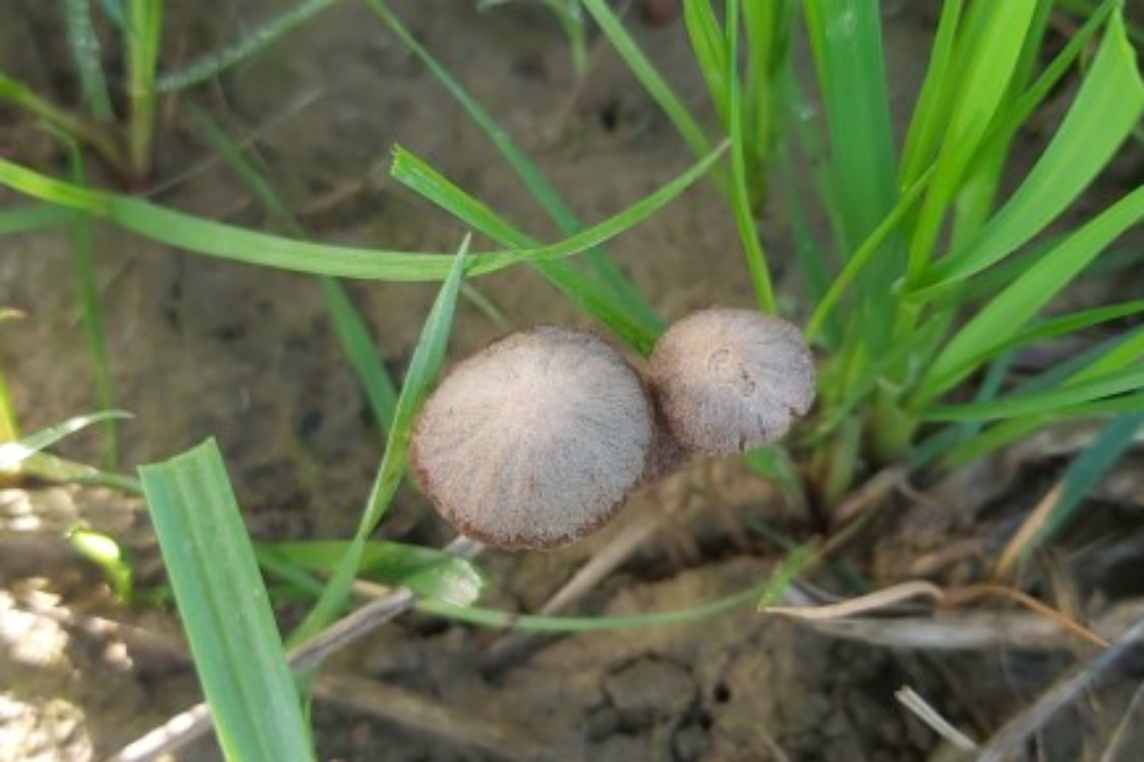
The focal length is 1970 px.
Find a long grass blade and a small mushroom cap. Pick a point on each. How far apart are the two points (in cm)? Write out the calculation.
Long grass blade: pixel (266, 243), depth ~ 19.1 cm
Small mushroom cap: pixel (535, 440), depth ~ 17.1 cm
Gap across the image ~ 3.3 cm
Depth gap = 19.1 - 17.1 = 2.0 cm
Distance = sqrt(gap across the image**2 + depth gap**2) = sqrt(3.3**2 + 2.0**2) = 3.9 cm
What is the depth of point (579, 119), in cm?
24.5
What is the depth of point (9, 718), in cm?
20.2
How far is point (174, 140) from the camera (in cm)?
23.6
